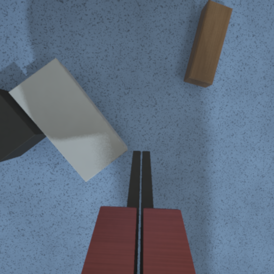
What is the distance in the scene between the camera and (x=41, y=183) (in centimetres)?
12.8

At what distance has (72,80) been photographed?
0.331ft

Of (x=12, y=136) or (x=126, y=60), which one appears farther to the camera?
(x=126, y=60)

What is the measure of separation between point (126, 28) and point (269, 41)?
14.4 centimetres

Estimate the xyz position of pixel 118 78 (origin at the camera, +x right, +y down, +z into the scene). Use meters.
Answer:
(-0.017, -0.054, 0.126)

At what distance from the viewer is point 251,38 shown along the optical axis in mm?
134

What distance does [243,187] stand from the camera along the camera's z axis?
0.486ft

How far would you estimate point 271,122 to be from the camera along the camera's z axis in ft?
0.47

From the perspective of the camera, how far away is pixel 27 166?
0.12 m

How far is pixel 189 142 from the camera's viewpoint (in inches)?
5.43

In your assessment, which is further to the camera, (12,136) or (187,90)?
(187,90)

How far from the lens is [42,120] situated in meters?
0.10

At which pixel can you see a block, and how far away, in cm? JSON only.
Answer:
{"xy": [16, 128], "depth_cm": 10.0}

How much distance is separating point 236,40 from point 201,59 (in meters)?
0.05

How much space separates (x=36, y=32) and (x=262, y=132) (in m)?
0.24

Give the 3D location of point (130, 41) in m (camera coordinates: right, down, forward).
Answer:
(-0.007, -0.087, 0.124)

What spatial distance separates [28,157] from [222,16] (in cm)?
21.4
